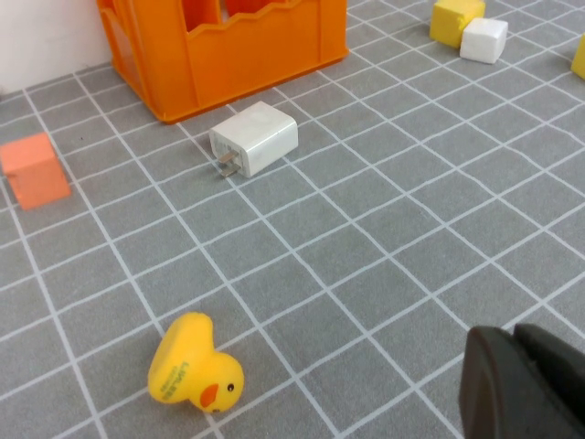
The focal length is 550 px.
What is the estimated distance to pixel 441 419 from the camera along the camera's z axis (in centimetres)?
27.9

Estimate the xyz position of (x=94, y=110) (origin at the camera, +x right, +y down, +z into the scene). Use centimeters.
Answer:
(-18.0, -10.7, 51.3)

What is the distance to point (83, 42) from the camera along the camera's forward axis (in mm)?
556

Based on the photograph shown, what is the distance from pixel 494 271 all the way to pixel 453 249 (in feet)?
0.092

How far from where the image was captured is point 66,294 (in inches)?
13.73

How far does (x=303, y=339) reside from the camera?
1.034ft

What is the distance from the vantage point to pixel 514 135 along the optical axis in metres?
0.446

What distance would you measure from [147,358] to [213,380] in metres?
0.060

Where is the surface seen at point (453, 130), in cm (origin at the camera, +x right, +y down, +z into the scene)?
(13.5, -7.9, 45.7)

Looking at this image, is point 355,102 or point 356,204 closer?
point 356,204

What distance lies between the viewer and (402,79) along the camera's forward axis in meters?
0.522

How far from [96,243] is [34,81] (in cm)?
26.1

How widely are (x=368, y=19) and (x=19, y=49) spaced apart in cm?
36.2

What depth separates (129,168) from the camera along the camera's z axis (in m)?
0.443

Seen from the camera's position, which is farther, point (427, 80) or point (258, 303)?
point (427, 80)

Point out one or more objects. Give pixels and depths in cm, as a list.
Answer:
- duck [194, 372]: 26.3 cm

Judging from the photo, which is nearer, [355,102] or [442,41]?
[355,102]

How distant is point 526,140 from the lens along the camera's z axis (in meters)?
0.440
